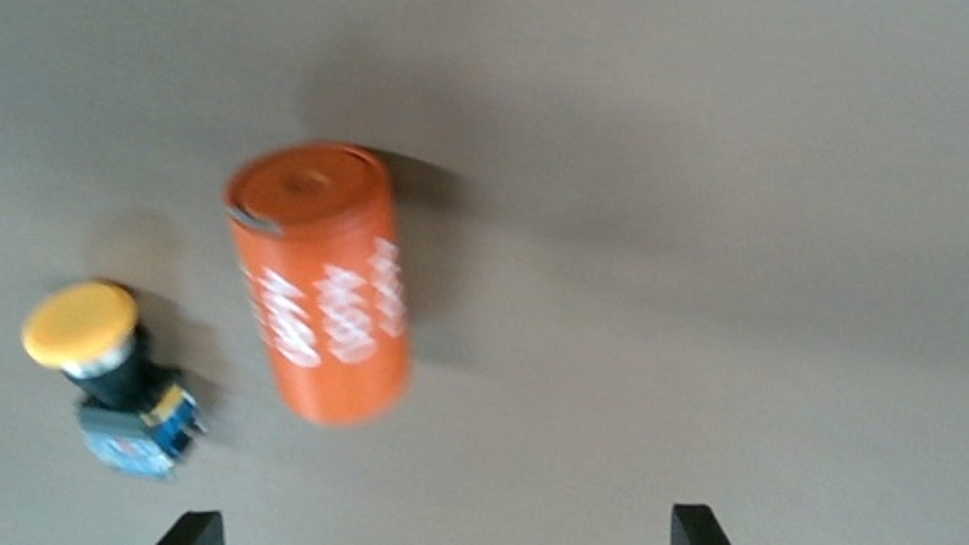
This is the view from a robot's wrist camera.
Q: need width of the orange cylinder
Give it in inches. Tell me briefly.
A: Probably around 1.6 in.
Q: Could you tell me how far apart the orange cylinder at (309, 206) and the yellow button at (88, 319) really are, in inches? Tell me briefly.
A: About 5.2 in apart.
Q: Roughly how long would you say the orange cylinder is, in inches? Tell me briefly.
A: Around 3.5 in, longest side.
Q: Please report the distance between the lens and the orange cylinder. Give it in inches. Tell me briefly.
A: Maybe 8.1 in.
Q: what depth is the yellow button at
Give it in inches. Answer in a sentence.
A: The depth is 11.0 in.
